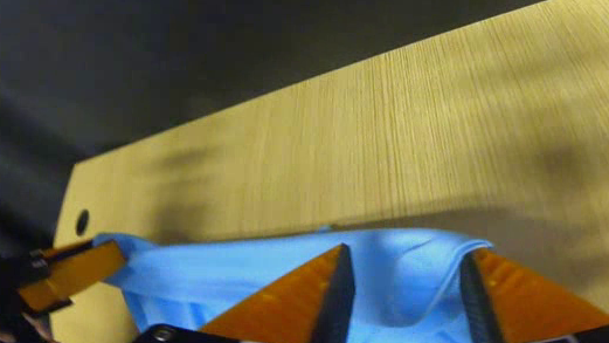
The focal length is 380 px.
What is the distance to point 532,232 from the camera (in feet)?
0.57

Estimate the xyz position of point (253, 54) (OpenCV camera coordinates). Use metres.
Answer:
(-0.045, -0.105, 0.293)

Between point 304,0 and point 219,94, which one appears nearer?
point 304,0

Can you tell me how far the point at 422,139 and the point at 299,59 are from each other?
131 millimetres

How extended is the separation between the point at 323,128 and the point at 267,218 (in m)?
0.09

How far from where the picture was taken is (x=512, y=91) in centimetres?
21.2

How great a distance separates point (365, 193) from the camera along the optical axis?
25.1cm

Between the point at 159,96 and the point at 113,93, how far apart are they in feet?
0.19

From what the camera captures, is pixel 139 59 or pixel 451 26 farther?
pixel 139 59

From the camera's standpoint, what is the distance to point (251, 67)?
1.026 ft

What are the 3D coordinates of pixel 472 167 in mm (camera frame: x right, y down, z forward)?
(100, 0, 211)

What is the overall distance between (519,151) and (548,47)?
0.307ft

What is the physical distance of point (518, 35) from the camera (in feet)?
0.73

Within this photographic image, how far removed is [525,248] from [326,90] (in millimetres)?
214

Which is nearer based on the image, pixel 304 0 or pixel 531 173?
pixel 531 173

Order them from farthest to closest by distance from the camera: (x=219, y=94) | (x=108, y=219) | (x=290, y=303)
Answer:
(x=108, y=219) > (x=219, y=94) > (x=290, y=303)

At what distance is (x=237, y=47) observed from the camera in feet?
0.93

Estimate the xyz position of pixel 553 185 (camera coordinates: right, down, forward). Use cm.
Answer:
(13.5, 1.6, 17.6)

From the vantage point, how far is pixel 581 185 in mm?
165

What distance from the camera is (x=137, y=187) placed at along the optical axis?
438mm

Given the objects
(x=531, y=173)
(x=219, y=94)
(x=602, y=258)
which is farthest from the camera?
(x=219, y=94)

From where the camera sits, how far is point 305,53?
291 mm

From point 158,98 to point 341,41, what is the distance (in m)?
0.21
